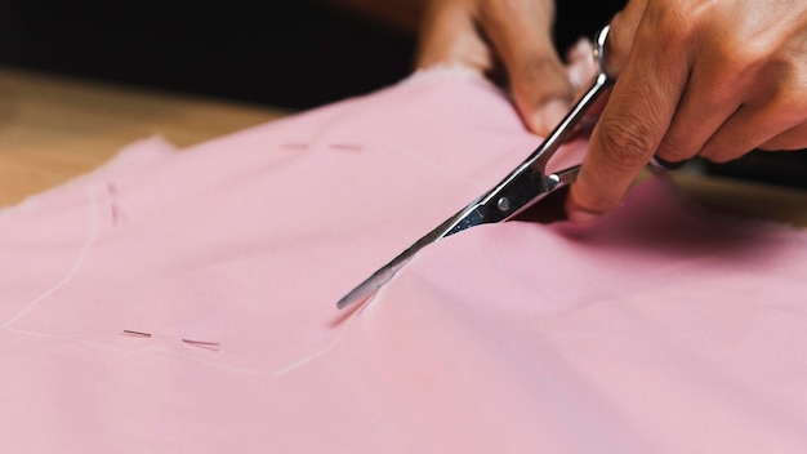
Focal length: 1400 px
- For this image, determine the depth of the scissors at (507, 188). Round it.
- The scissors at (507, 188) sits about 49 centimeters away.
